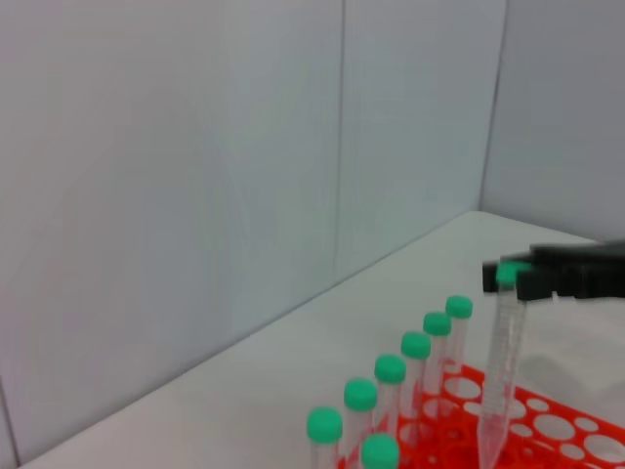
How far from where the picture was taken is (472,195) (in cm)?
94.1

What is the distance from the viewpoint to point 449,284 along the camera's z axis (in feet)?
2.422

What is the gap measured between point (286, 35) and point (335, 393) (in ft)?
1.077

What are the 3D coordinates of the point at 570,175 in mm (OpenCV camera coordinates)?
(382, -89, 865)

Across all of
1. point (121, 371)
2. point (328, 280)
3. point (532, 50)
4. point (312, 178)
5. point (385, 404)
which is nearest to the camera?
point (385, 404)

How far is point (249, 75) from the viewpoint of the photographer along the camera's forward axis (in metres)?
0.522

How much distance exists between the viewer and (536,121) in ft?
2.868

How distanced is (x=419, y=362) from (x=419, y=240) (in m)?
0.444

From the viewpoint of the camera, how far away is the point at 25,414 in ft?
1.496

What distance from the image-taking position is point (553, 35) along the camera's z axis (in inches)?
32.65

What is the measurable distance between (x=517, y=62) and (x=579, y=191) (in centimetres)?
20.9

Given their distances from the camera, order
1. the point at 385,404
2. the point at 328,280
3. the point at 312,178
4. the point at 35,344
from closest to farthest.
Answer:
the point at 385,404 < the point at 35,344 < the point at 312,178 < the point at 328,280

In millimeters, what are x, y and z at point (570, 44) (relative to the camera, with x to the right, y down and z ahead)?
(361, -263, 819)

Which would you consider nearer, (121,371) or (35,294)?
(35,294)

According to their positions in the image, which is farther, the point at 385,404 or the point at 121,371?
the point at 121,371

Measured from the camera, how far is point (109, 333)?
492 mm

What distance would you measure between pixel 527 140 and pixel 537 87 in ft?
0.251

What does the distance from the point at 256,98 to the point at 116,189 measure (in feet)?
0.510

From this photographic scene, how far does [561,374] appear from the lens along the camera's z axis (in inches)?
22.83

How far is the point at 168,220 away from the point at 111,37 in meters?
0.152

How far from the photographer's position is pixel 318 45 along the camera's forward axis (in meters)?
0.577

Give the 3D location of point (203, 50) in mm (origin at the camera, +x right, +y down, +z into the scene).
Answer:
(-81, -149, 477)

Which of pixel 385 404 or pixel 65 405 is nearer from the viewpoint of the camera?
pixel 385 404
